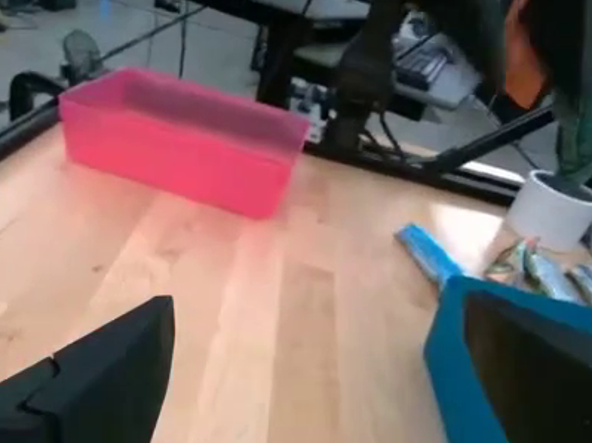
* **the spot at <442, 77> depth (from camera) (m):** 1.157
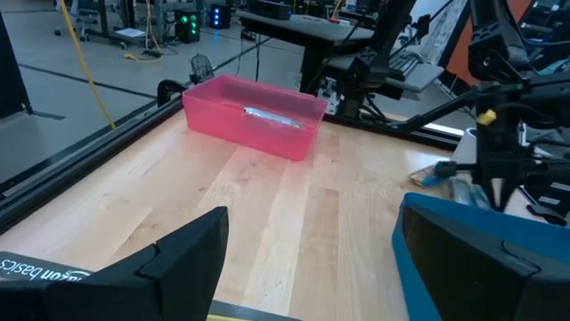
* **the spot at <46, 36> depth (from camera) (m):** 3.810
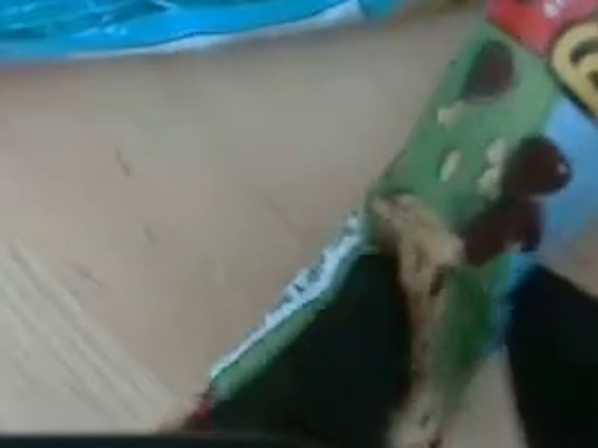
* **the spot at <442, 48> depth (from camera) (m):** 0.113
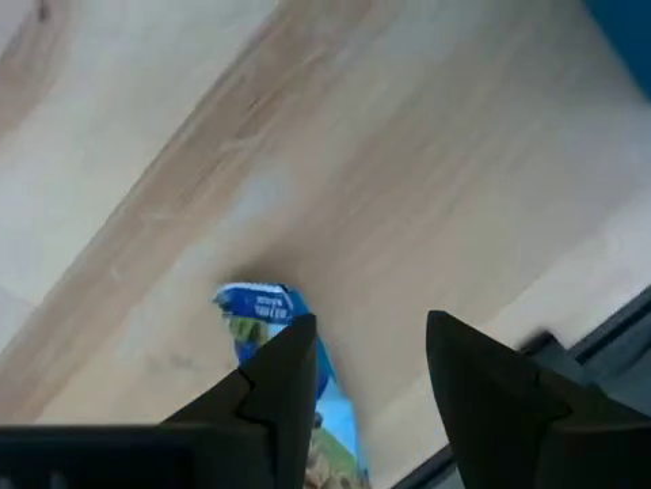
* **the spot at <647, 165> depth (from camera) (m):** 0.154
